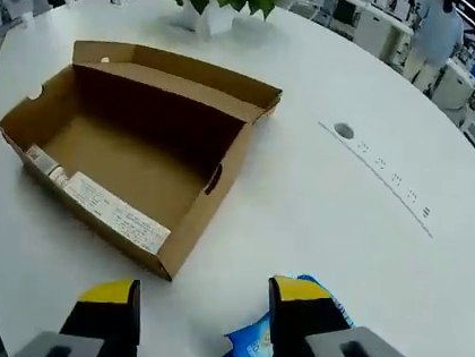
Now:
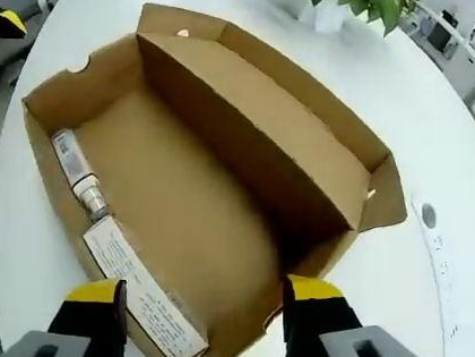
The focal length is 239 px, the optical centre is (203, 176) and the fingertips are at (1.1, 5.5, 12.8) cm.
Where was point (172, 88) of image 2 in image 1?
[108, 97]
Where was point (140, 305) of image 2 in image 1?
[114, 219]
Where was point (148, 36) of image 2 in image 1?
[83, 64]
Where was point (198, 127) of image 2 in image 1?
[130, 118]
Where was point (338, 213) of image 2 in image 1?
[234, 118]
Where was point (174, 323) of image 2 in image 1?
[141, 223]
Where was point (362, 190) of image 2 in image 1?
[257, 113]
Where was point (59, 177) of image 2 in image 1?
[36, 171]
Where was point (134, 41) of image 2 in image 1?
[71, 70]
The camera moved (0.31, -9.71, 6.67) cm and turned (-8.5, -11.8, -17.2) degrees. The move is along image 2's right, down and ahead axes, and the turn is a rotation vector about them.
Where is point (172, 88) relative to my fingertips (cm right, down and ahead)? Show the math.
Match in image 1: (108, 97)
Lens distortion: too large to triangulate
Depth by eye ≈ 24.9 cm
Right of the camera ≈ -3.4 cm
Down from the camera ≈ -9.6 cm
From the fingertips = (right, down, depth) − fingertips = (-3.4, -9.6, 24.9) − (1.1, 5.5, 12.8) = (-4.5, -15.1, 12.1) cm
Between the fingers? no
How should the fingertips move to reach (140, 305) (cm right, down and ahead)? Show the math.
Match in image 1: (114, 219)
Lens distortion: too large to triangulate
Depth by eye ≈ 13.8 cm
Right of the camera ≈ -4.2 cm
Down from the camera ≈ 8.6 cm
From the fingertips = (right, down, depth) − fingertips = (-4.2, 8.6, 13.8) − (1.1, 5.5, 12.8) = (-5.3, 3.1, 1.0) cm
Between the fingers? no
